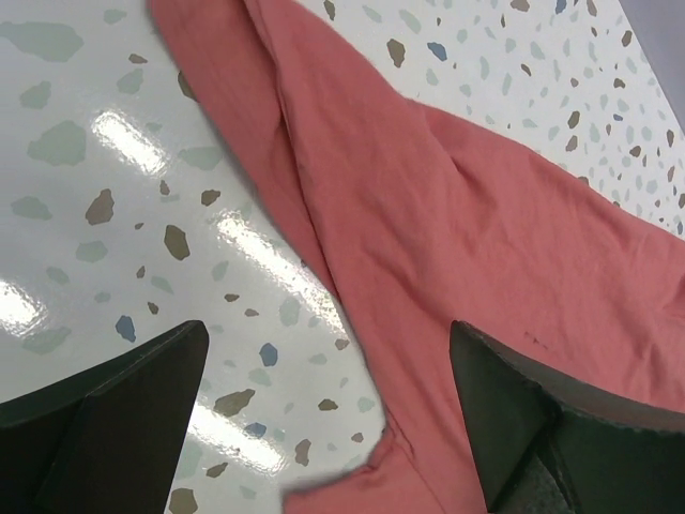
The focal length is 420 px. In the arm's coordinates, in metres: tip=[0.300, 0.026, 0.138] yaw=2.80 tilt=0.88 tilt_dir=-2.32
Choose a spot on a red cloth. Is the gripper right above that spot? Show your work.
Red cloth: at (426, 218)
Going straight down, the gripper lands at: (244, 289)
Offset right in the picture: about 0.128 m
Offset up in the picture: about 0.047 m
Picture right, in the arm's axes = (cos(yaw), sin(yaw)) = (cos(2.80), sin(2.80)) = (-0.942, 0.335)
Picture up, in the arm's axes = (-sin(yaw), cos(yaw)) = (-0.335, -0.942)
Move = offset right * picture right + offset up * picture up = 0.128 * (-0.942, 0.335) + 0.047 * (-0.335, -0.942) = (-0.136, -0.001) m
Target = tip + move = (0.300, 0.026) + (-0.136, -0.001) = (0.164, 0.025) m
Distance to move = sqrt((-0.136)^2 + (-0.001)^2) = 0.136 m
Lined up (within 0.02 m)? 0.136 >= 0.02, so no
